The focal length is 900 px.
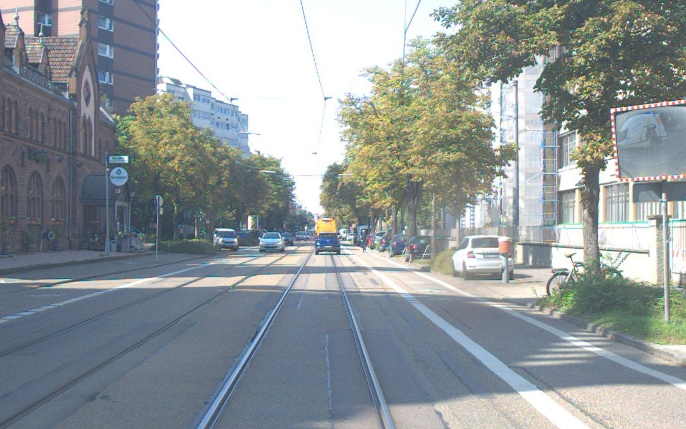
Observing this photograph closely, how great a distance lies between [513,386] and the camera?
29.5 ft

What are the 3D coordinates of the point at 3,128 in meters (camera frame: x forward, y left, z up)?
(39.98, 14.86, 3.58)

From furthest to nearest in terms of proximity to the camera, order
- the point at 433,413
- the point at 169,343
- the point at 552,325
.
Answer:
the point at 552,325 > the point at 169,343 > the point at 433,413

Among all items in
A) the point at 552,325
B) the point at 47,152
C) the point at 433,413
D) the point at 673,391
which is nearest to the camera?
the point at 433,413

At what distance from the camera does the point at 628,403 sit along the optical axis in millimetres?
8130

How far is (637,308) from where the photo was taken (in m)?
15.6

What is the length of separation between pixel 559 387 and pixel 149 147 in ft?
182

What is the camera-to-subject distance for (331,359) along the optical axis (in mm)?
10857

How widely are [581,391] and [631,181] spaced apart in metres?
6.24

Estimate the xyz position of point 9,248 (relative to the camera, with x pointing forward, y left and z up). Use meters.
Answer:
(40.22, 14.70, -1.43)

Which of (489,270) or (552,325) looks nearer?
(552,325)

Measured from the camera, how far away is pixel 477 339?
1329 centimetres

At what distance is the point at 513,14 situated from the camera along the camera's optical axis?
1748 centimetres

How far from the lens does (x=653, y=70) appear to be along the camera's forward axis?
16601 millimetres

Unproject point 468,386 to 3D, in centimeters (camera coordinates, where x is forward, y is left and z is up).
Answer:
(901, -125, -164)

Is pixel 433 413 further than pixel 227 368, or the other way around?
pixel 227 368

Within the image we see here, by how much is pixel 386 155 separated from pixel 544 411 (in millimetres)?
49981

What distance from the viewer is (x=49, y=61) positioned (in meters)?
50.6

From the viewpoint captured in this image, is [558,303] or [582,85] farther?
[558,303]

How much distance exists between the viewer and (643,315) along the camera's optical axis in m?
15.5

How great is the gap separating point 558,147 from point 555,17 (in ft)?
182

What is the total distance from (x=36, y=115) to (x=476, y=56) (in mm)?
33866

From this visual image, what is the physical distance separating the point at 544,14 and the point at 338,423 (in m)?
12.2
